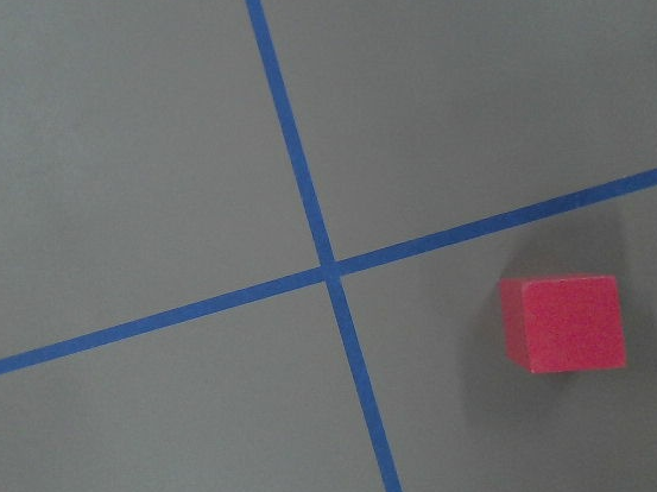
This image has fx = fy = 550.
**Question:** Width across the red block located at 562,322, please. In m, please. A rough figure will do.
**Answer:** 0.06 m

